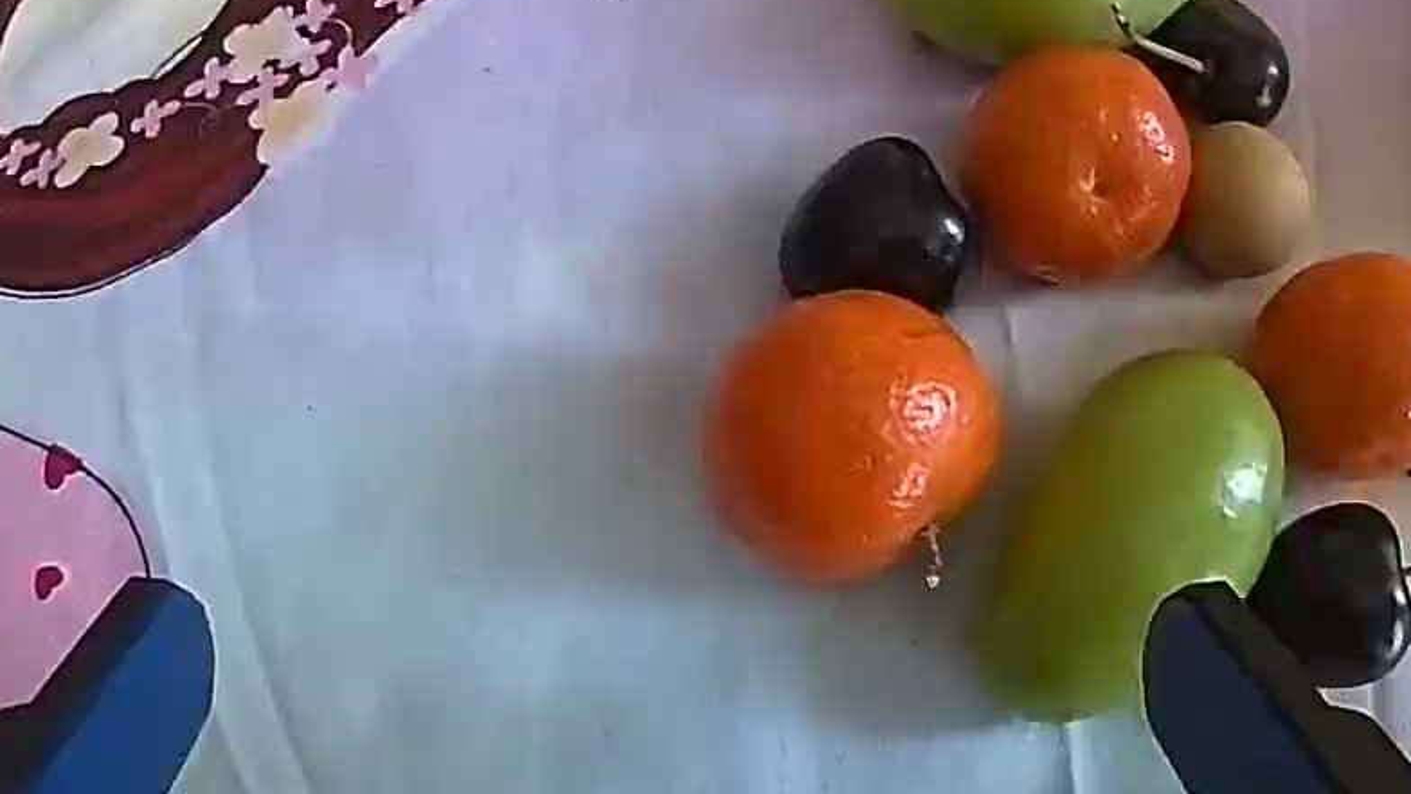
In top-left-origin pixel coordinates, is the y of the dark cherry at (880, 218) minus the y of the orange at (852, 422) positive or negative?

Negative.

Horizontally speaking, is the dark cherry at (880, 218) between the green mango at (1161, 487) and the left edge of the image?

Yes.

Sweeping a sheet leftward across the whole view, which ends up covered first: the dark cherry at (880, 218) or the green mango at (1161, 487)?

The green mango.

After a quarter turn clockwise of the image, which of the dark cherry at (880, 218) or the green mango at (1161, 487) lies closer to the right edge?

The dark cherry.

